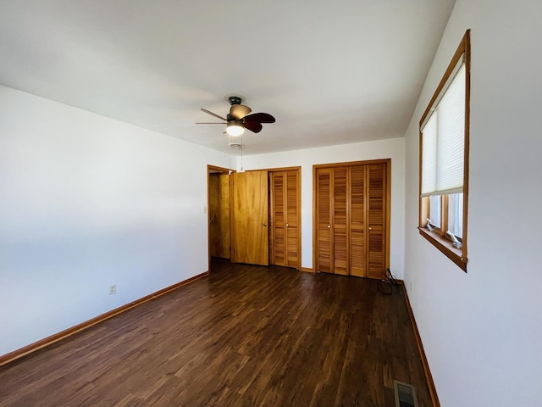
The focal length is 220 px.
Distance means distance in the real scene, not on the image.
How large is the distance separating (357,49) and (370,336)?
99.3 inches

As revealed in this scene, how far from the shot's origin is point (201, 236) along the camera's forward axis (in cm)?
406

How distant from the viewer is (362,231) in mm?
3885

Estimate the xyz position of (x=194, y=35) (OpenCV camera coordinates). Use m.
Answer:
(-0.48, -1.05, 1.37)

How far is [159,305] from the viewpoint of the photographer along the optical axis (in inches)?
115

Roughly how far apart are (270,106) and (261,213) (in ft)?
8.75

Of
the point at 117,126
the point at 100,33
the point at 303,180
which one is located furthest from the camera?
the point at 303,180

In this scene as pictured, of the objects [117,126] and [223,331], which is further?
[117,126]

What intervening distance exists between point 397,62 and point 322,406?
2494 millimetres

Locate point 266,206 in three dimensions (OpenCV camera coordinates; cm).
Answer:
(-10, 6, 463)

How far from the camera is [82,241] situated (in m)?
2.43

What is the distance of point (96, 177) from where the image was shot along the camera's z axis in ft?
8.31

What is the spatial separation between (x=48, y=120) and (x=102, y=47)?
51.8 inches

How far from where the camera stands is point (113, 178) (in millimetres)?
2703

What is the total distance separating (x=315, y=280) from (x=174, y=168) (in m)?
3.03

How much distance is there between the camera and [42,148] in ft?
7.02

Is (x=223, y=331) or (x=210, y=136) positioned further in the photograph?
(x=210, y=136)

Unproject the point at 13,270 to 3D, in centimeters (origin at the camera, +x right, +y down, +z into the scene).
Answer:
(-233, 60, 198)

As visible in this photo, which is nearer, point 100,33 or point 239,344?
point 100,33

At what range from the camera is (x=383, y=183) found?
3.75 meters

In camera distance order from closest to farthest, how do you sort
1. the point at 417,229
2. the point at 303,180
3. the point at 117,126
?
1. the point at 417,229
2. the point at 117,126
3. the point at 303,180

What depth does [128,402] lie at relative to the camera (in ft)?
4.94

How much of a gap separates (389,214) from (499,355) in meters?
3.26
